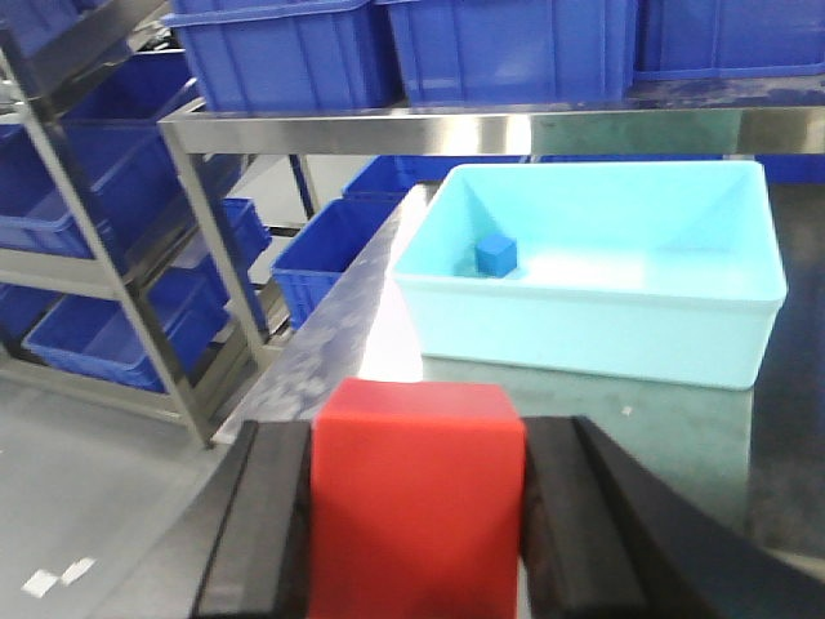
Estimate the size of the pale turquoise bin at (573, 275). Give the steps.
Actual size ≈ 29.6 cm
Opposite edges: (395, 275), (783, 275)
Size in the image = 783 - 395 = 388 px
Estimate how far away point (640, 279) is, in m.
0.660
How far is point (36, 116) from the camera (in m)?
1.126
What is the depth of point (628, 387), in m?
0.533
